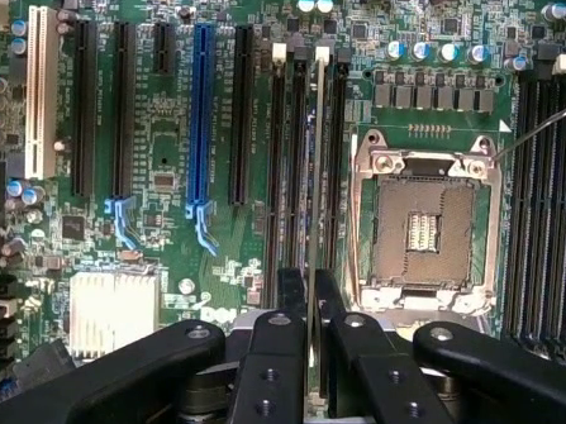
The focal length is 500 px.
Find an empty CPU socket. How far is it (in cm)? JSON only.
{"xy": [424, 225], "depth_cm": 25.5}
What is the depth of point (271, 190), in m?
0.256
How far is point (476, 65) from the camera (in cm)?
25.1
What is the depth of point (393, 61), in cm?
25.3
